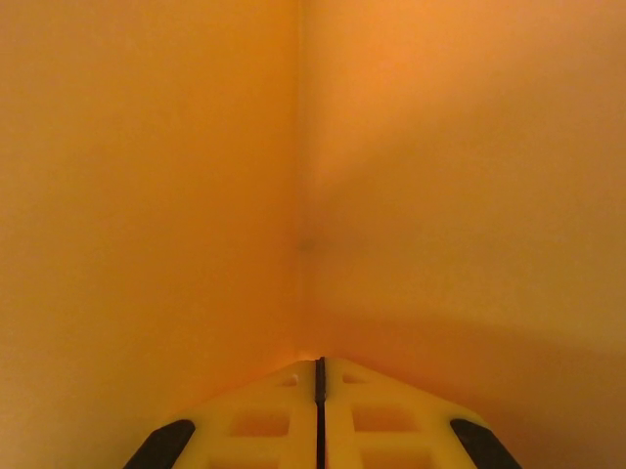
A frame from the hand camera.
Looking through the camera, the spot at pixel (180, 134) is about 65 mm away.
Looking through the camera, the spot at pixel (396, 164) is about 77 mm away.
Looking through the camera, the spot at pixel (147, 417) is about 69 mm away.
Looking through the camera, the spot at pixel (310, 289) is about 93 mm away.
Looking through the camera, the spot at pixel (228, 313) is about 78 mm away.
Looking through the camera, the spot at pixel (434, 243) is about 75 mm away.
